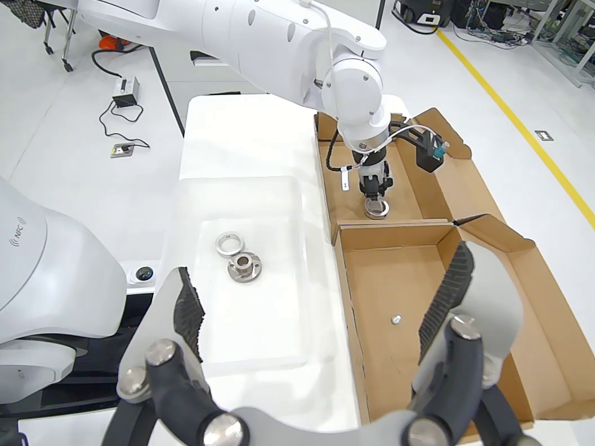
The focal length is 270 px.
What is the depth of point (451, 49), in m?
2.733
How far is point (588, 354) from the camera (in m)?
0.458
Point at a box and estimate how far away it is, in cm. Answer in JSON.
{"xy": [393, 262], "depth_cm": 50.2}
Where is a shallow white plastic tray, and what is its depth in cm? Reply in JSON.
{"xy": [255, 326], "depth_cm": 42.2}
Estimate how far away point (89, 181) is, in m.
1.456
